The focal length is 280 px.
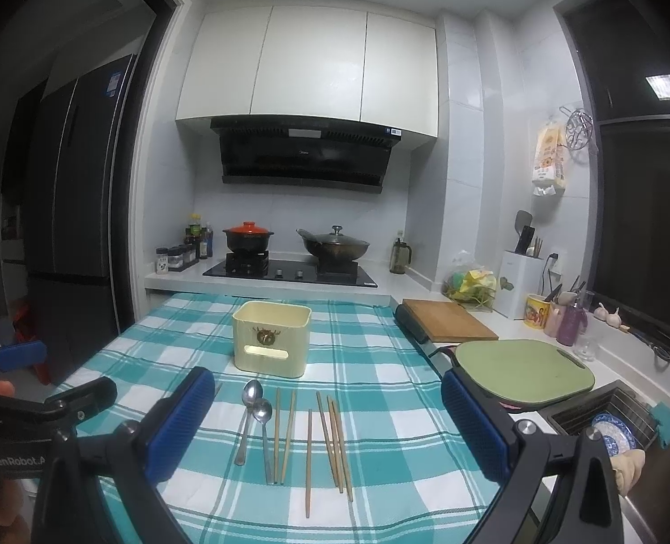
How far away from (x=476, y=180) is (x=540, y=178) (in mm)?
325

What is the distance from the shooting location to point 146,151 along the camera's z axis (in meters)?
0.826

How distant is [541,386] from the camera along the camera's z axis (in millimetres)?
414

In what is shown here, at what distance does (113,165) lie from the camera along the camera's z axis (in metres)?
0.768

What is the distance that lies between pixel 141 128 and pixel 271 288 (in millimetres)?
849

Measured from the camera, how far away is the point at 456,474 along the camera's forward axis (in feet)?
0.993

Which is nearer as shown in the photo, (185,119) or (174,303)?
(174,303)

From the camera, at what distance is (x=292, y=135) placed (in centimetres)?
121.8

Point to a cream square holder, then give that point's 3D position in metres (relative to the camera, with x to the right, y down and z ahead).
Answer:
[271,338], at (-0.127, 0.134, 0.533)

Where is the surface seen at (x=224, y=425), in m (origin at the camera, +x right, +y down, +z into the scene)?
(-0.183, 0.254, 0.380)

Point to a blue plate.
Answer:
(611, 431)

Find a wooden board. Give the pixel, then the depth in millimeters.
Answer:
[447, 319], 766 millimeters

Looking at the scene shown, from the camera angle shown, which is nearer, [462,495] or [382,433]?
[462,495]

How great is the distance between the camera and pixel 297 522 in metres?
0.224

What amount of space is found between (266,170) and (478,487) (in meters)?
1.480

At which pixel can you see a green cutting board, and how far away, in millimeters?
[521,369], 490 millimeters

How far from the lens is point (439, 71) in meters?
1.034

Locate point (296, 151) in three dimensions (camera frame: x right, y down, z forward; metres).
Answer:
(-0.191, -0.606, 1.283)

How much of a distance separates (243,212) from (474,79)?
4.730 feet

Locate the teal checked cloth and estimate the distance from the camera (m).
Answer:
(376, 380), 0.576 m

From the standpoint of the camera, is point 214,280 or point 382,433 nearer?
point 382,433

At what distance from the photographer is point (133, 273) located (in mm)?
880
